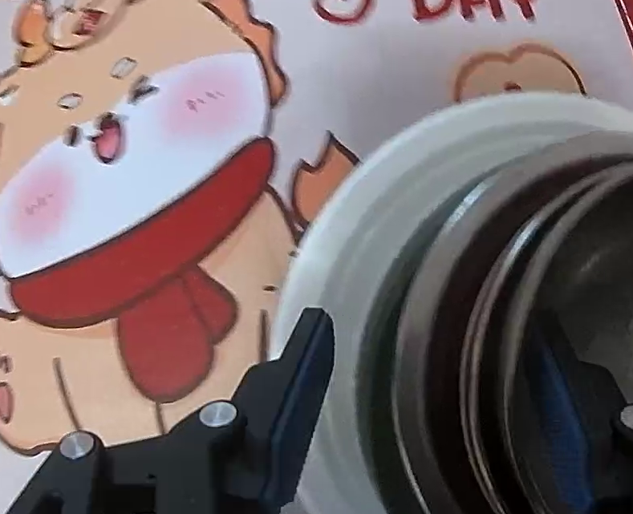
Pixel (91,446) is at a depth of 81 mm.
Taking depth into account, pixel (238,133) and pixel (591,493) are 187 mm apart.
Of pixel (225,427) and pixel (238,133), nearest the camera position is pixel (225,427).
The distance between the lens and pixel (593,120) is 178 mm.
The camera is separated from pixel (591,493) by 64 mm.
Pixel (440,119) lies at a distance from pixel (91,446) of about 163 mm.
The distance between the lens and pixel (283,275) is 198 mm.
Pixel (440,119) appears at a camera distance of 183 mm.
